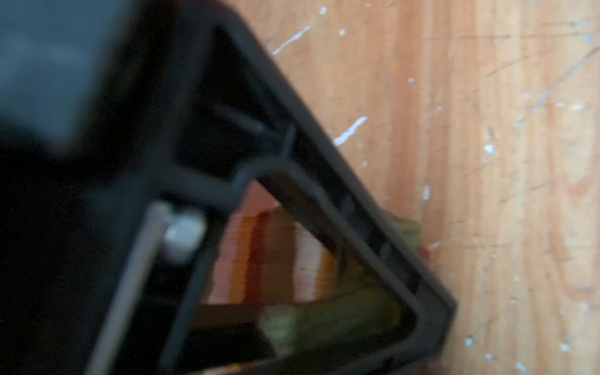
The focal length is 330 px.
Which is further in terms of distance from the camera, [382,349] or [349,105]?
[349,105]

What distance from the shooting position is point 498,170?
3.33 inches

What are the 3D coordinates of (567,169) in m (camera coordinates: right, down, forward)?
(0.070, -0.005, 0.074)

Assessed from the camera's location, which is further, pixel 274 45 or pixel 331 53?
pixel 274 45

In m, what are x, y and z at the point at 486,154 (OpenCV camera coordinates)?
(0.055, -0.009, 0.087)

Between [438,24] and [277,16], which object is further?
[277,16]

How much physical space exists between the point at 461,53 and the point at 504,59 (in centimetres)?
1.3

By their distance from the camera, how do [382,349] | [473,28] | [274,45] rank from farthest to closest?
1. [274,45]
2. [473,28]
3. [382,349]

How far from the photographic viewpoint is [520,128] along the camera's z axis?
8.2cm

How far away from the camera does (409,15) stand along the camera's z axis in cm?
11.0

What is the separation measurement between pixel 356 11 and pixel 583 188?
0.317 feet

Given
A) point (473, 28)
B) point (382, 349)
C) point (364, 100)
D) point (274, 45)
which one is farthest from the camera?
point (274, 45)

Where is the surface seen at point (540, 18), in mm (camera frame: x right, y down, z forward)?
(68, -45, 83)

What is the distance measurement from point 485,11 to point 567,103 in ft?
0.12

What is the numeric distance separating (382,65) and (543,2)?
0.05 meters

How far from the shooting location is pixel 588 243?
6.8cm

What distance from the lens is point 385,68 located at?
0.11 m

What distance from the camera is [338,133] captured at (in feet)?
0.40

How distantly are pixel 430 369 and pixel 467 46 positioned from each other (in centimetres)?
9.3

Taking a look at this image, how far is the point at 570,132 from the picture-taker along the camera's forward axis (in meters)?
0.07

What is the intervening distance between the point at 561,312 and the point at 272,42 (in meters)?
0.14

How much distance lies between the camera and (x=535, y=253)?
0.08m

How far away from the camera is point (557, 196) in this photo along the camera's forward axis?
0.07 m
